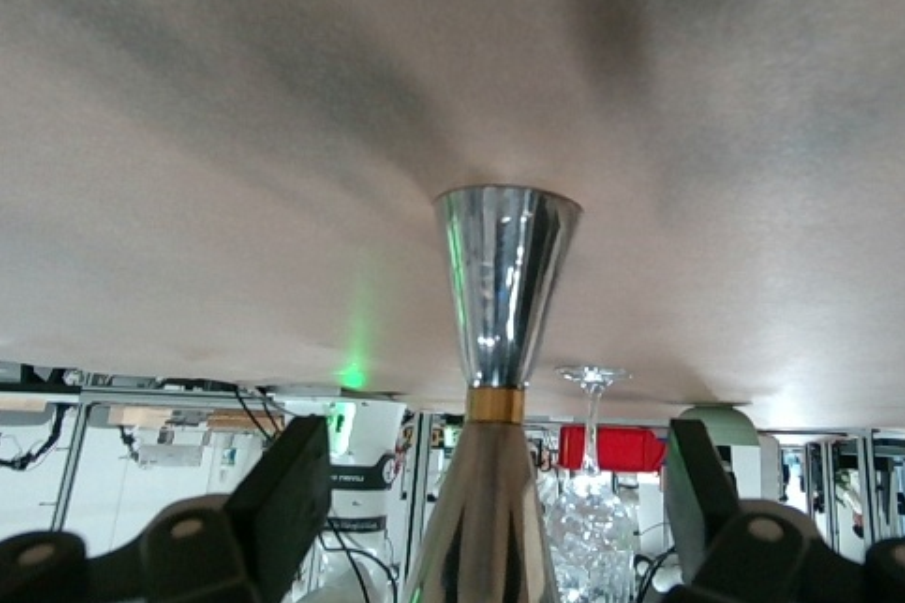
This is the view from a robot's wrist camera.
After a 0.47in push forward along its pointing axis, is the end effector still shy of the metal jigger at x=504, y=283? Yes or no?
Answer: yes
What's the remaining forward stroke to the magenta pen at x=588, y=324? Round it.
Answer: not visible
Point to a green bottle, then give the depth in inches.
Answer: not in frame
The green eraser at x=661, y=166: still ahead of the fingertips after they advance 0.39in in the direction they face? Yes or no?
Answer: not in the image
